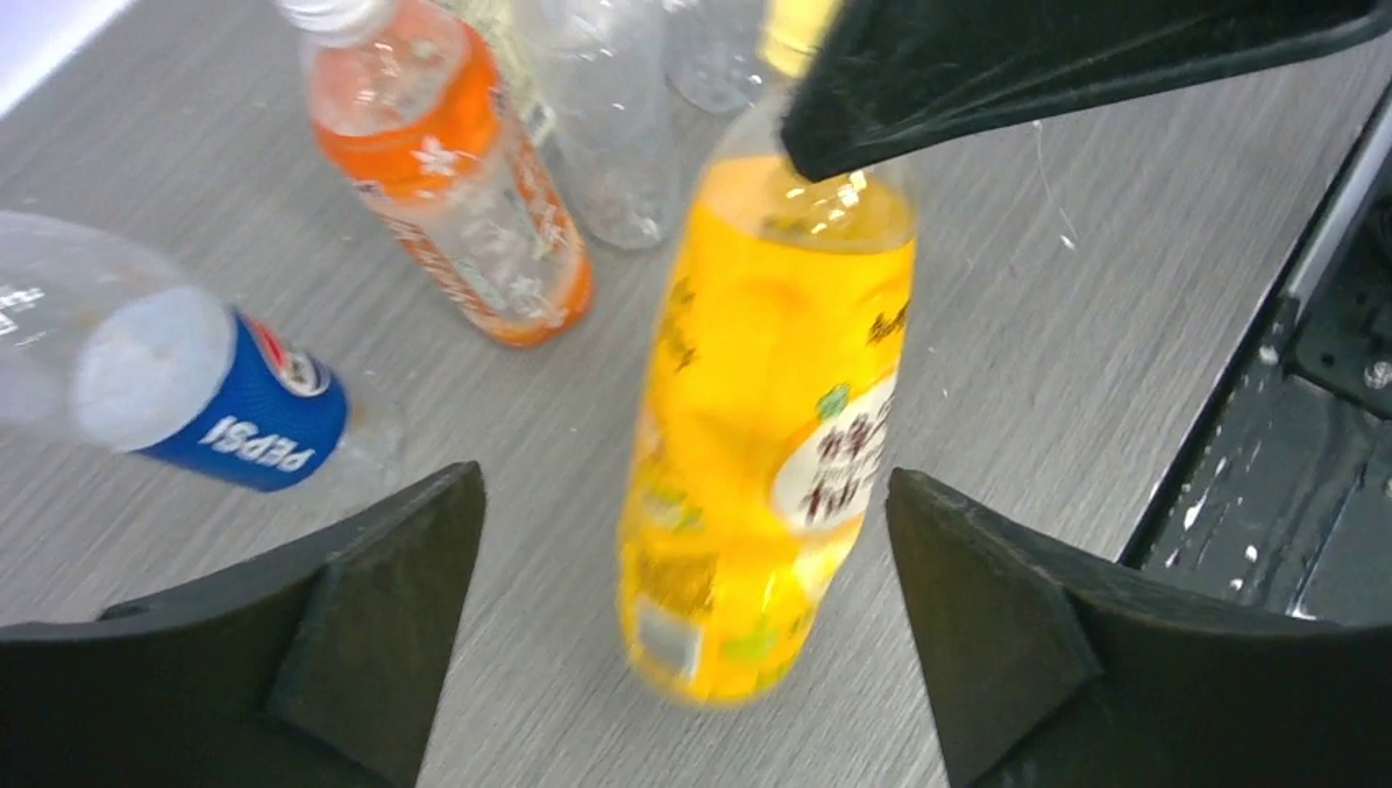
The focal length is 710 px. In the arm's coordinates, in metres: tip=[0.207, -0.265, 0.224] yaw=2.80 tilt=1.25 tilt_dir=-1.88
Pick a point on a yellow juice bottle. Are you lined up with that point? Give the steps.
Yellow juice bottle: pixel (764, 427)
Where the gripper would land if lowered vertically: (695, 522)
Gap right in the image ≈ 0.018 m
Gap up in the image ≈ 0.016 m
Image right, in the arm's axes = (cos(yaw), sin(yaw)) = (cos(2.80), sin(2.80)) = (-0.942, 0.335)
Image up, in the arm's axes = (-sin(yaw), cos(yaw)) = (-0.335, -0.942)
Move = gap right × image right + gap up × image up = 0.018 × (-0.942, 0.335) + 0.016 × (-0.335, -0.942) = (-0.022, -0.009) m
Target = tip + move = (0.207, -0.265) + (-0.022, -0.009) = (0.185, -0.274) m
Distance to move = √((-0.022)² + (-0.009)²) = 0.024 m
Lined up (within 0.02 m)? 0.024 ≥ 0.02, so no
